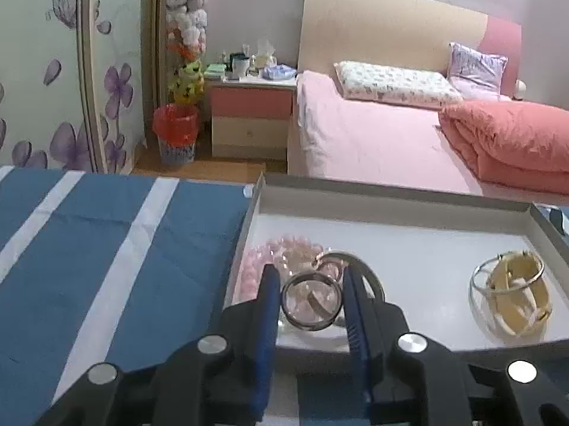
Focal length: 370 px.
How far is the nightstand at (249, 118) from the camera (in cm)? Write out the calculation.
Actual size ≈ 46.6 cm
Edge pixels: (249, 159), (251, 76)
Size in the image = √((251 − 249)² + (159 − 76)²) = 83 px
Distance = focal length × actual size ÷ size in the image = 370 × 46.6 ÷ 83 = 207.7 cm
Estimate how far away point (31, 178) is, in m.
0.371
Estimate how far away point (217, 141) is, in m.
1.999
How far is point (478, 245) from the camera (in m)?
0.359
